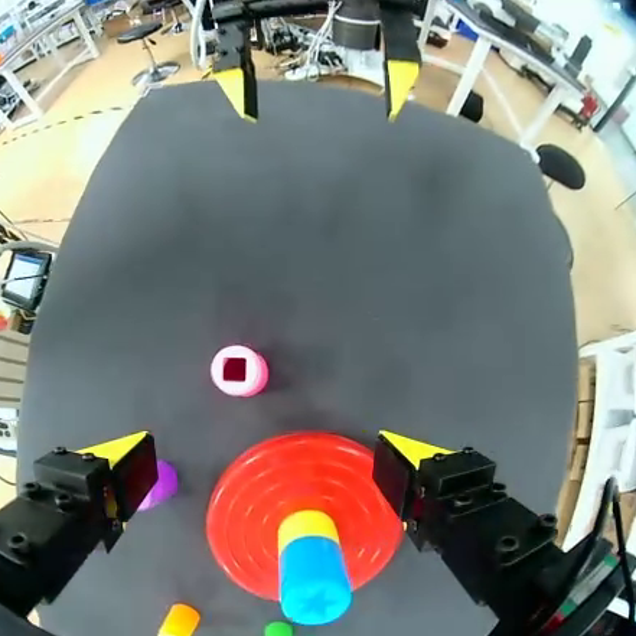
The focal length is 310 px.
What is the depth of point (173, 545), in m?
0.229
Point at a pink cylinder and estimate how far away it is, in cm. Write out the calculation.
Pixel: (237, 369)
Edges: (239, 345), (239, 395)
Size in pixels = 395 − 345 = 50 px
Actual size ≈ 3.5 cm
Distance from the camera = focal length × actual size ÷ size in pixels = 310 × 3.5 ÷ 50 = 21.7 cm
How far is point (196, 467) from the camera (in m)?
0.245
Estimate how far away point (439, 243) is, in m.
0.273
